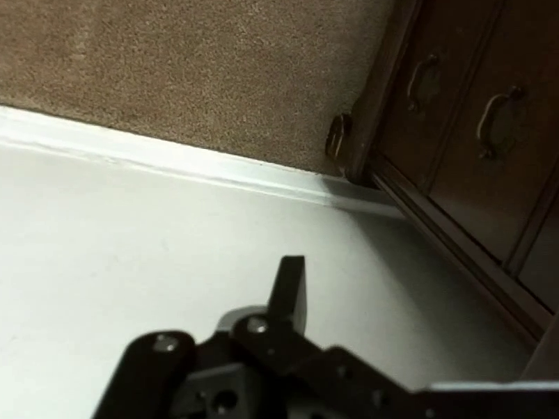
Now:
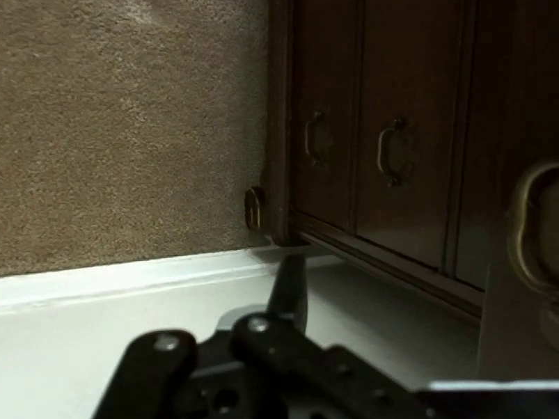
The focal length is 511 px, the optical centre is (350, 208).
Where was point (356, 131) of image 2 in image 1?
[467, 87]
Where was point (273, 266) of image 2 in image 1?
[336, 200]
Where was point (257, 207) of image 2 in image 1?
[340, 135]
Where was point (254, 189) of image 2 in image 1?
[343, 116]
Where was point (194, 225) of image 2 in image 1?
[274, 133]
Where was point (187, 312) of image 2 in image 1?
[241, 213]
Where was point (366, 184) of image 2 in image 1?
[457, 147]
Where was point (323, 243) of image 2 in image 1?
[392, 193]
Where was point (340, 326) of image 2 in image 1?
[380, 282]
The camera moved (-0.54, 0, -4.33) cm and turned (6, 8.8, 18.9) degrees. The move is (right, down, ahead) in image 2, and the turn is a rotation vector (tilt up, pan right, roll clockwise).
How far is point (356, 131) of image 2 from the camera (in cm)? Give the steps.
Same point in image 1: (467, 87)
Lens distortion: small
Corrected for the turn = (467, 87) rotated by (-6, -8.8, -18.9) degrees = (351, 126)
Shift in x = 351 - 356 = -5 px, too small to triangulate
Depth ≈ 60.9 cm
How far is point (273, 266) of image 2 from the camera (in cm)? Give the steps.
Same point in image 1: (336, 200)
Lens distortion: small
Corrected for the turn = (336, 200) rotated by (-6, -8.8, -18.9) degrees = (265, 271)
Shift in x = 265 - 273 = -8 px, too small to triangulate
Depth ≈ 82.3 cm
